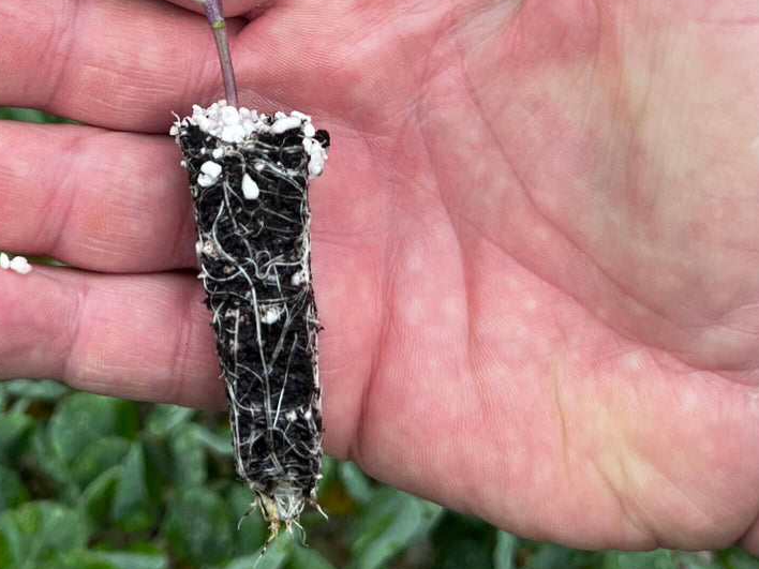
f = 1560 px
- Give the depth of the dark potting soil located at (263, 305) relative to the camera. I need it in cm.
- ~24.5 cm
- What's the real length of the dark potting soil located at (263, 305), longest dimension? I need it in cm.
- ~6.0 cm
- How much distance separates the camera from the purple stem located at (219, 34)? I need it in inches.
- ~9.9 in
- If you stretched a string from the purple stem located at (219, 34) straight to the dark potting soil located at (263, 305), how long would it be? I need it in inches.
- ~1.7 in
